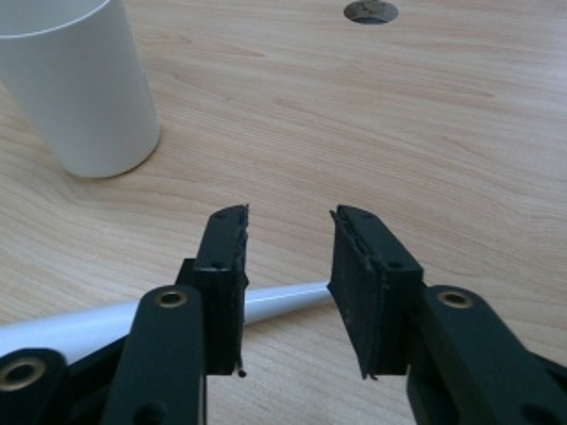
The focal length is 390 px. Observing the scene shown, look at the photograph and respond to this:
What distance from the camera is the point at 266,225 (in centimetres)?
21.2

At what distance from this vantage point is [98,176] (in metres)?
0.23

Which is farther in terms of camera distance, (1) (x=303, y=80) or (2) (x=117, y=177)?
(1) (x=303, y=80)

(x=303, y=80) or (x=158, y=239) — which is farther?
(x=303, y=80)

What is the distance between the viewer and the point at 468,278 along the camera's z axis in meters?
0.19

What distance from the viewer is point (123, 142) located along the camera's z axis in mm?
221

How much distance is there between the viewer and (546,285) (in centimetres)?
18.7

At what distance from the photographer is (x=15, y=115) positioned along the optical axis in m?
0.28

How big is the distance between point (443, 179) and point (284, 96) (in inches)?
4.94

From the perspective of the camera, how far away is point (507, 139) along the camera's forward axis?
249 mm

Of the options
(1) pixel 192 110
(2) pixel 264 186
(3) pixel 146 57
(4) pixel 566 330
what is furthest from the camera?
(3) pixel 146 57

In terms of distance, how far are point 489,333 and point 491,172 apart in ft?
0.64

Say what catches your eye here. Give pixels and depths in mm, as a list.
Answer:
- cup [64,84]: 178 mm

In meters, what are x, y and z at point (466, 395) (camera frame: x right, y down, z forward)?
(0.026, 0.026, 0.055)

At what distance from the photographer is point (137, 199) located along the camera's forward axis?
0.741ft

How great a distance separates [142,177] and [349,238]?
180 mm

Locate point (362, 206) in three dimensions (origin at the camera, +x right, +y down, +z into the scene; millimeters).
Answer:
(44, -3, 219)

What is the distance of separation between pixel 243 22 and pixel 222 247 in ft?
1.09
